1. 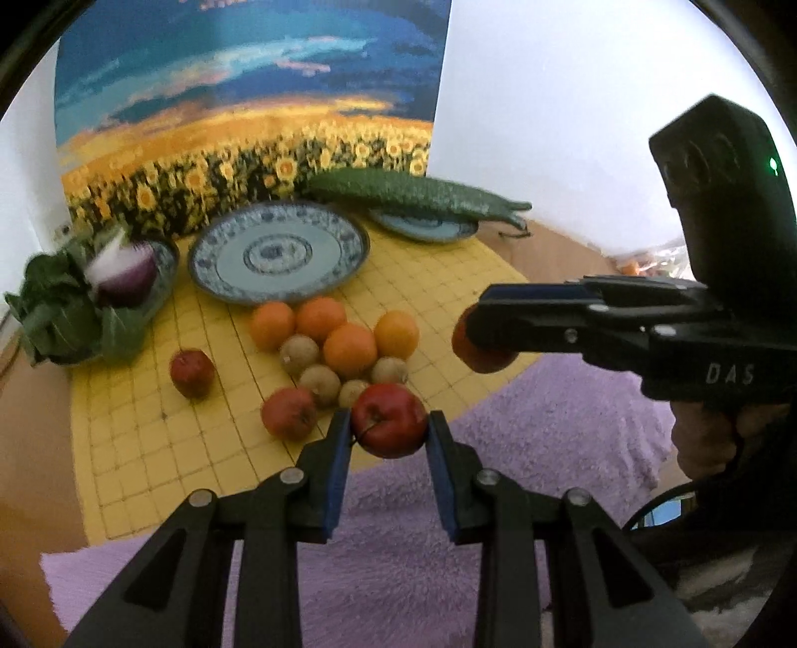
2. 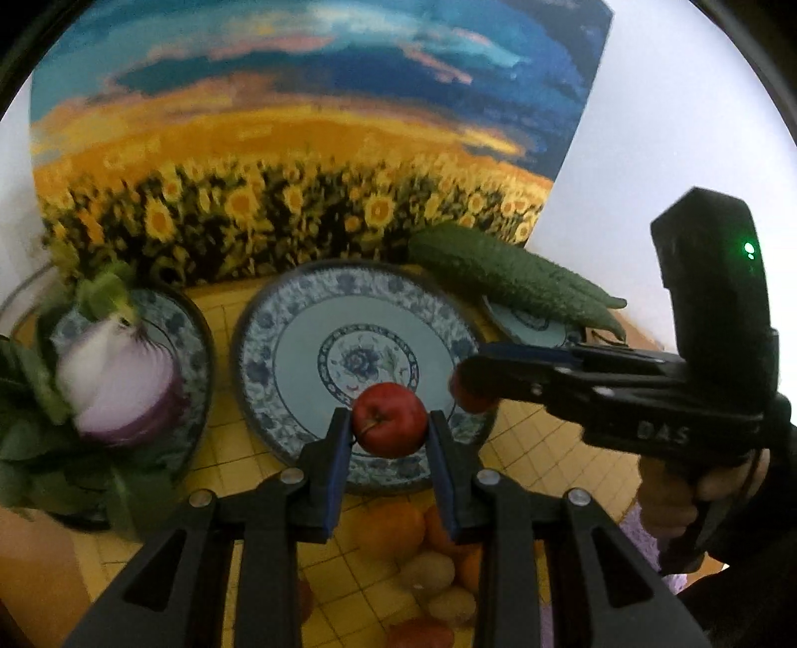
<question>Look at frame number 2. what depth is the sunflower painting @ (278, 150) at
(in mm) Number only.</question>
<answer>166</answer>
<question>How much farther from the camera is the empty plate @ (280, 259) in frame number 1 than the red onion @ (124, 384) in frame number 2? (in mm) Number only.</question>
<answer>172</answer>
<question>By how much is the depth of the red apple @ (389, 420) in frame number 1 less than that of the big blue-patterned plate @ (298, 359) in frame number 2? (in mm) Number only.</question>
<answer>80</answer>
